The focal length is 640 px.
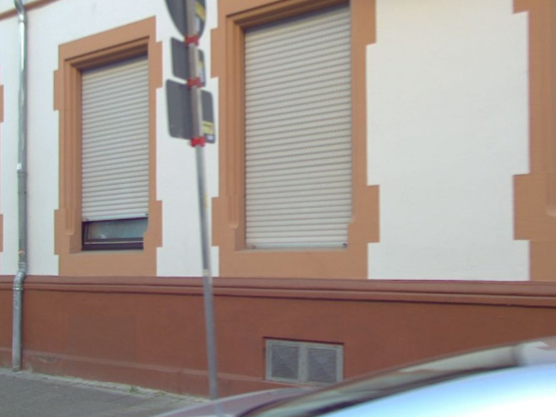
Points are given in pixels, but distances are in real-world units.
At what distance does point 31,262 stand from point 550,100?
5.99m

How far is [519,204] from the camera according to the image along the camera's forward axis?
16.9 ft

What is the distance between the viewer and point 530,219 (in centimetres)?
511

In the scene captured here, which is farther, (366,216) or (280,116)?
(280,116)

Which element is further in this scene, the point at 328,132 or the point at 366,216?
the point at 328,132

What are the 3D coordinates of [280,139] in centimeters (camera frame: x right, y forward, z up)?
(1, 643, 65)

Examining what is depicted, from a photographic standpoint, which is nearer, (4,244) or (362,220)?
(362,220)

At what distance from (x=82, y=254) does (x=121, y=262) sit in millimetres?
658

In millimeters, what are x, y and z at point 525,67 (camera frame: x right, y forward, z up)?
(1850, 5265, 1030)

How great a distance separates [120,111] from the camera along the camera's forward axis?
7507 mm

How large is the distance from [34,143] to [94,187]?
1.07 metres

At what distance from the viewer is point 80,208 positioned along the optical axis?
7.67m

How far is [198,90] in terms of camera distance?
3.84m

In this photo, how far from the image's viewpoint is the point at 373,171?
573cm

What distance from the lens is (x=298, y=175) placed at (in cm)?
634

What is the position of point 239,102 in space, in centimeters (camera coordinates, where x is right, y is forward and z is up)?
(-40, 657, 103)

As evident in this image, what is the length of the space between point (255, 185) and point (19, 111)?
11.5 ft

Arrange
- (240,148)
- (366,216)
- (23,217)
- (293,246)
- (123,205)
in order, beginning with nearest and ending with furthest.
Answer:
1. (366,216)
2. (293,246)
3. (240,148)
4. (123,205)
5. (23,217)

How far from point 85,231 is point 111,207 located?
0.56 meters

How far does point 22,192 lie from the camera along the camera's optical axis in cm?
787

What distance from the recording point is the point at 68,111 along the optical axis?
771cm

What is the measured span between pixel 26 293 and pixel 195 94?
4.99m

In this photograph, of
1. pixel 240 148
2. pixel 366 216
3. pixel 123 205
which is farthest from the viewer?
pixel 123 205
